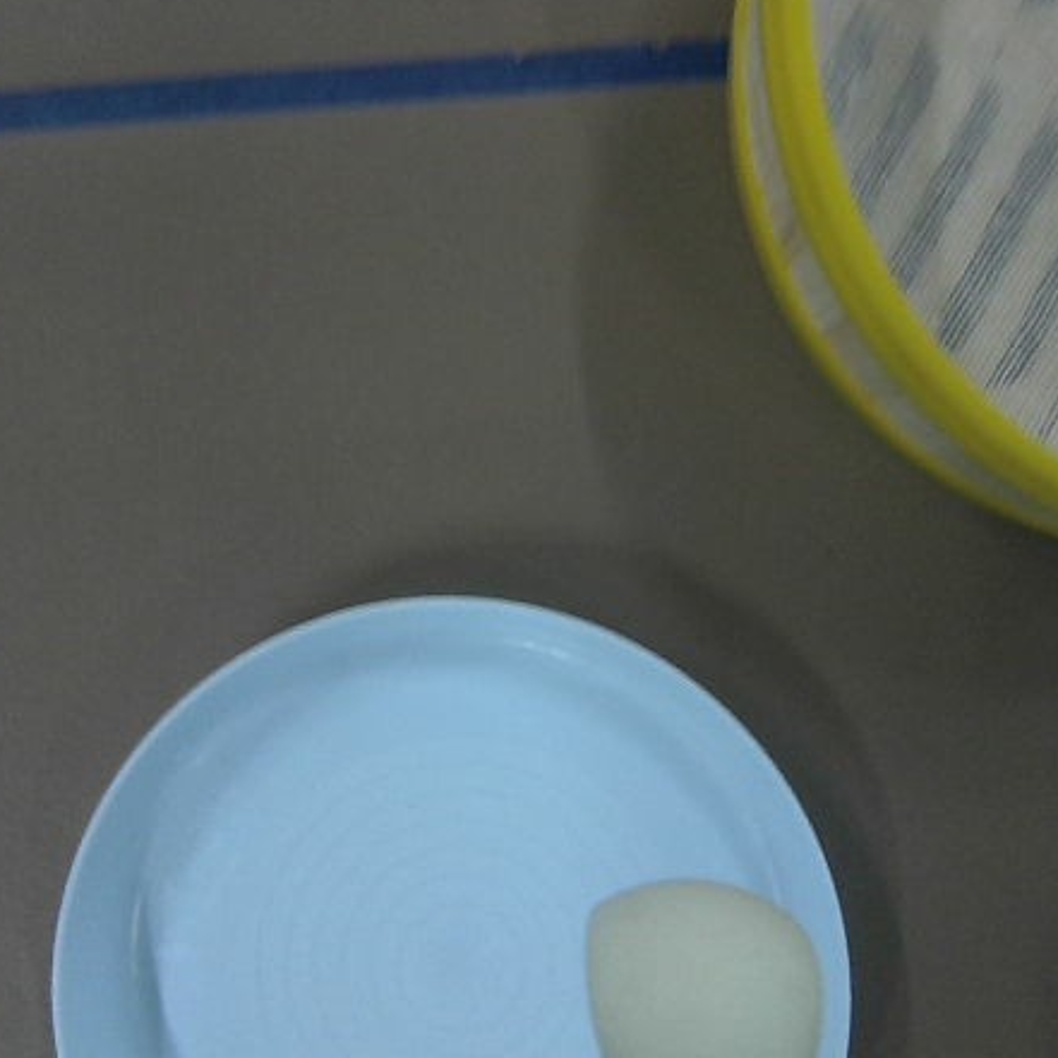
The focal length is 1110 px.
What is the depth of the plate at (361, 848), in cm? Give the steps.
Real span: about 16.9 cm
Edges: (87, 827), (812, 827)
Span in pixels = 812 - 87 = 725 px
Distance from the camera = focal length * real span / span in pixels = 1110 * 16.9 / 725 = 25.9 cm
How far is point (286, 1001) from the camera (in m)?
0.27
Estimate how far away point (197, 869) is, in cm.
26.8
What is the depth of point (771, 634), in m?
0.27
